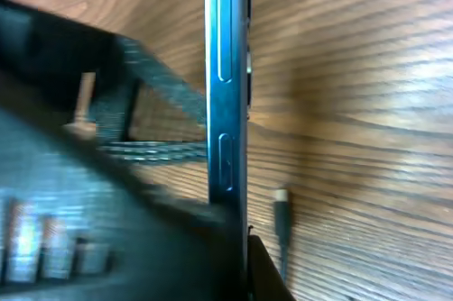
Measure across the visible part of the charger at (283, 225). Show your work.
Physical span ≈ 5.7 cm
Edges: (281, 188), (287, 280)
Span in the image = √((287 - 281)² + (280 - 188)²) = 92 px
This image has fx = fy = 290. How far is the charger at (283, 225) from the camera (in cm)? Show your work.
Distance = focal length × physical span / span in the image = 290 × 5.7 / 92 = 18.0 cm
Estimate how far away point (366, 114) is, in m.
0.156
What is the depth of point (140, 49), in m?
0.140
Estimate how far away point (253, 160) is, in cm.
19.6
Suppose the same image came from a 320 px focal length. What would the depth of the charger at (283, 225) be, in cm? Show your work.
Distance = focal length × physical span / span in the image = 320 × 5.7 / 92 = 19.8 cm
